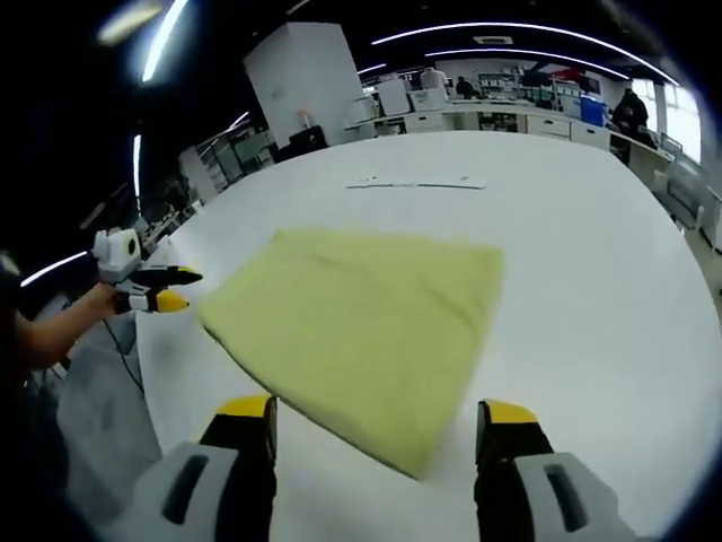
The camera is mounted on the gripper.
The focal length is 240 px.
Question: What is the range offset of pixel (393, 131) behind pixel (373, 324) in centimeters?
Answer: 262.2 cm.

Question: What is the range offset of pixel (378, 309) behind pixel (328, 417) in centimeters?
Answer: 5.7 cm.

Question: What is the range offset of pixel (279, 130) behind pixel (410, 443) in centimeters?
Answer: 230.7 cm.

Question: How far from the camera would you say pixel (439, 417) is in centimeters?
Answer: 13.5 cm.

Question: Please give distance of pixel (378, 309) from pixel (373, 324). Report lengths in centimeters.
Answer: 1.6 cm.

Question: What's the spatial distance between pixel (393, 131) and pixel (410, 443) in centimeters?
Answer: 359.6 cm.

